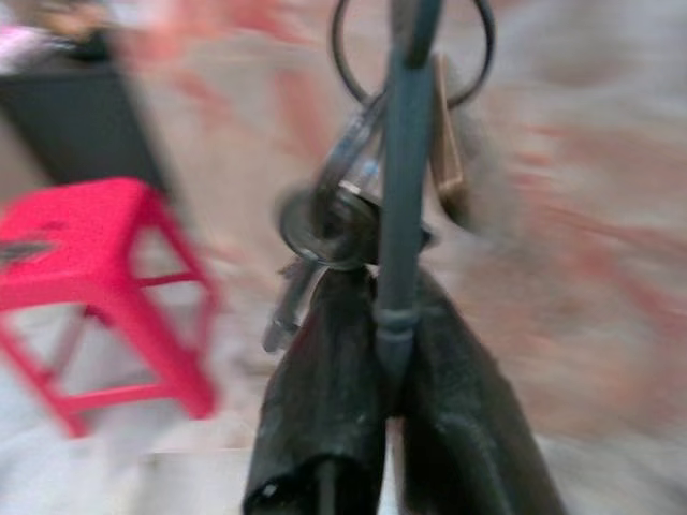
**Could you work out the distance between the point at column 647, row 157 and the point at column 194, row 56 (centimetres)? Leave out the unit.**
36.4

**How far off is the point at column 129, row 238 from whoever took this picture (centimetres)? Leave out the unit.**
81.4

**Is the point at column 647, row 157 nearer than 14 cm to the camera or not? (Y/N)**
N

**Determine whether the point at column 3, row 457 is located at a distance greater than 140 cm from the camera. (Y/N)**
N

